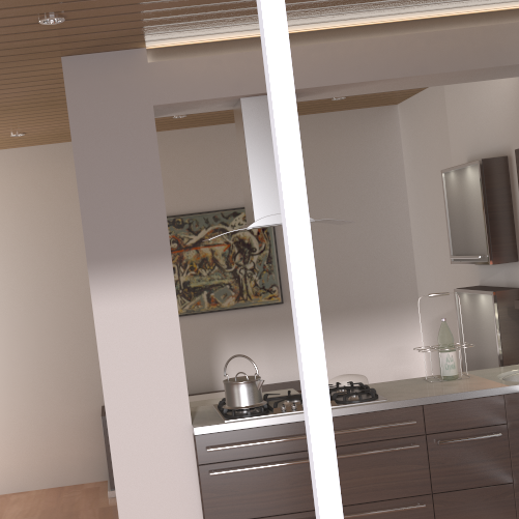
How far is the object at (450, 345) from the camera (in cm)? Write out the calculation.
Edge pixels: (443, 318), (450, 380)
Actual span: about 32.2 cm
Apparent span = sqrt((450 - 443)^2 + (380 - 318)^2) = 62 px
Focal length: about 920 px
Depth = focal length * actual span / apparent span = 920 * 32.2 / 62 = 477.8 cm
